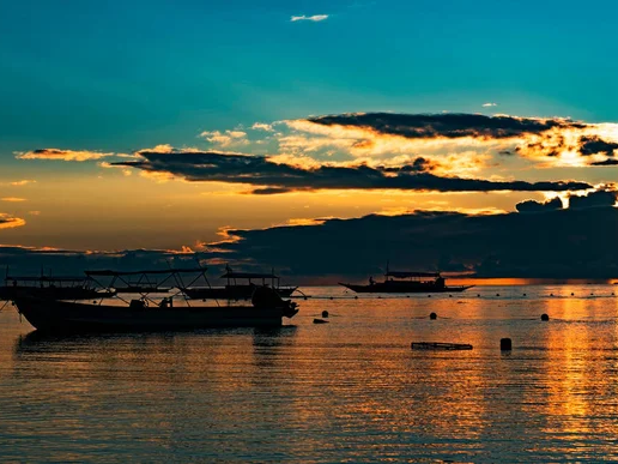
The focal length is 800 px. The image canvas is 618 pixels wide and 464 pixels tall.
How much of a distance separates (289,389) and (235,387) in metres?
3.41

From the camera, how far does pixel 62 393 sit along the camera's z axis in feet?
144

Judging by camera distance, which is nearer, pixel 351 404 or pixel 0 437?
pixel 0 437

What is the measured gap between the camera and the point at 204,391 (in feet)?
152

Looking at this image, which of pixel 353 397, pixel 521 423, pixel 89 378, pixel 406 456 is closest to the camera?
pixel 406 456

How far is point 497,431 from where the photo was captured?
33834 millimetres

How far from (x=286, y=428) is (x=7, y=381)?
2340cm

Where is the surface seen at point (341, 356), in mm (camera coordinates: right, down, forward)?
(2802, 10614, 68498)

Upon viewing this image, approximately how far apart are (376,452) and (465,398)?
14932mm

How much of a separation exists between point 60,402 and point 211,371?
17775 millimetres

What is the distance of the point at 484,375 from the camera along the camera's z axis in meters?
54.6

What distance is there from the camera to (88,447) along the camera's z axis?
1186 inches

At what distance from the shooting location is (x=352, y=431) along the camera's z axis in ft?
111

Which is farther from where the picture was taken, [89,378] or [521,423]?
[89,378]

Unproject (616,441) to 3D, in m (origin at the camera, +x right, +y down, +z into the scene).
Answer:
(12.03, 8.21, 31.69)

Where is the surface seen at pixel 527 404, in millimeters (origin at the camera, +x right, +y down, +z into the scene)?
(11106, 8769, 41048)

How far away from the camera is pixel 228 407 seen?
1587 inches

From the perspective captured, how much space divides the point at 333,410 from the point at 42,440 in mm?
13792

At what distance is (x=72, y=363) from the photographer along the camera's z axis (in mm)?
61340

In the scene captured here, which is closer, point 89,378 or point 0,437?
point 0,437

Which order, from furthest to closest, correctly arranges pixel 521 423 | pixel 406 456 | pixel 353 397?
pixel 353 397, pixel 521 423, pixel 406 456

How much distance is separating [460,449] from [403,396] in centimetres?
1419

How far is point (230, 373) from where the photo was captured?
55.9 m
